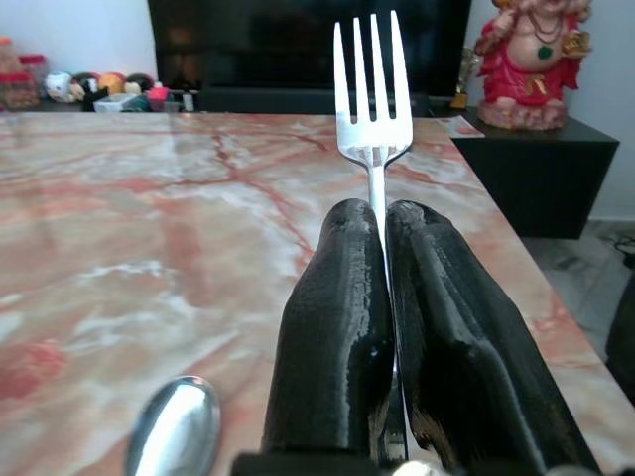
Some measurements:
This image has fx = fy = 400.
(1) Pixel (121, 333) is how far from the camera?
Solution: Close to 25.9 cm.
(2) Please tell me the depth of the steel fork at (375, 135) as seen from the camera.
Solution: 12.4 cm from the camera.
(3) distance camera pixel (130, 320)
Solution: Around 27.0 cm.
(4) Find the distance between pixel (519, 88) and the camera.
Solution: Roughly 125.9 cm from the viewpoint.
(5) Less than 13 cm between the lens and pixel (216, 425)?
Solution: nope
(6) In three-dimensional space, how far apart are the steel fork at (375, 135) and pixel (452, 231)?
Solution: Around 5.5 cm, point to point.
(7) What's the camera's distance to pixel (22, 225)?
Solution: About 38.8 cm.
